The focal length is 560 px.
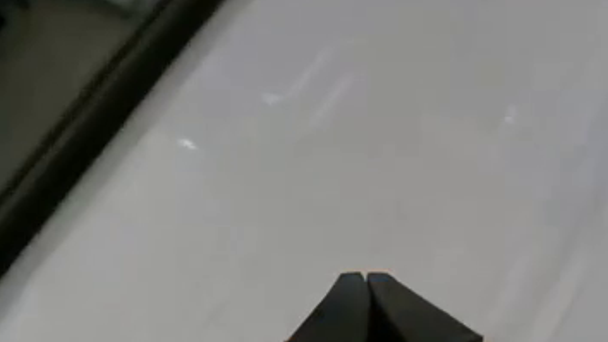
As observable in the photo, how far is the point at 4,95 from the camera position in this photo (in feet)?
6.075

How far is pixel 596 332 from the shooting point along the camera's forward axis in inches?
5.85

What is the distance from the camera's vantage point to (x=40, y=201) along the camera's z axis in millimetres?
252

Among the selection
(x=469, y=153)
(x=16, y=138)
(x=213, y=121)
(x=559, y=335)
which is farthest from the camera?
(x=16, y=138)

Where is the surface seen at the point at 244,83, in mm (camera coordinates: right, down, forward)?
(-26, -38, 249)

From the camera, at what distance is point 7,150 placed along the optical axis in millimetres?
1701

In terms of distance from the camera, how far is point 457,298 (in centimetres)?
16.7

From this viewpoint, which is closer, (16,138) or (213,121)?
(213,121)

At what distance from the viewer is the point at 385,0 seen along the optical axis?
0.242 m

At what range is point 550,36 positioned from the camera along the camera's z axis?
0.663 feet

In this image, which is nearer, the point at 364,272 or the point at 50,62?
the point at 364,272

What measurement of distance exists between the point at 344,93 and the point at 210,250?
8.1cm

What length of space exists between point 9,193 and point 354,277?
0.202 meters

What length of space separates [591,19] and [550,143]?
0.173 feet

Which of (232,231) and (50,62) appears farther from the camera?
(50,62)

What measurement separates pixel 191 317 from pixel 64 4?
2.067 meters

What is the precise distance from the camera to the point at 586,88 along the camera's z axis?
0.613 feet

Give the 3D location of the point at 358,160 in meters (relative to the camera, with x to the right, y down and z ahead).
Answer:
(0.020, -0.003, 0.206)

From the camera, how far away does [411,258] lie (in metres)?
0.179

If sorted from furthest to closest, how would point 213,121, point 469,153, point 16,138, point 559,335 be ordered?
point 16,138
point 213,121
point 469,153
point 559,335

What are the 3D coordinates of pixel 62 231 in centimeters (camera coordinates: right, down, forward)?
(-10.6, 2.7, 24.5)

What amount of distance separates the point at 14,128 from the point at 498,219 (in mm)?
1848

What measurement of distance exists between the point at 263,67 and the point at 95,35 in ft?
5.790
